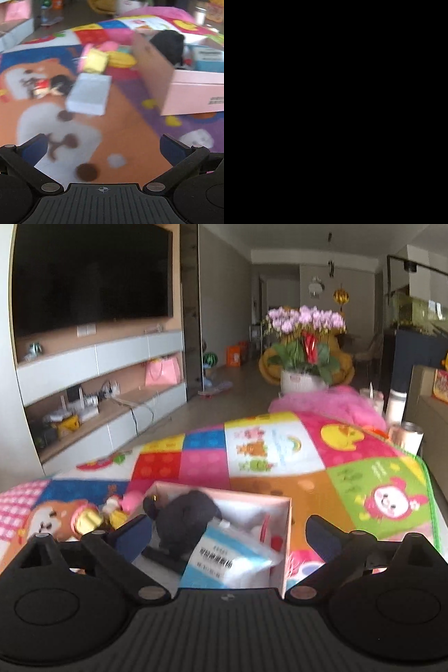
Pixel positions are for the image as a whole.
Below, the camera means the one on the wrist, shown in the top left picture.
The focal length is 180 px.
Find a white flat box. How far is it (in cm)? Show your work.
Position in the image: (89, 93)
Edge pixels: (70, 90), (108, 96)
Apparent size = √((108 - 70)² + (96 - 90)²) = 38 px
True size ≈ 5.1 cm
Depth = focal length × true size / apparent size = 180 × 5.1 / 38 = 24.2 cm
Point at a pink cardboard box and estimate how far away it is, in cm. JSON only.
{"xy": [209, 94], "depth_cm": 21.6}
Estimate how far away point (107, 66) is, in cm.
34.4
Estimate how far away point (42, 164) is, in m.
0.164
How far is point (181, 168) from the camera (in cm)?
7.2
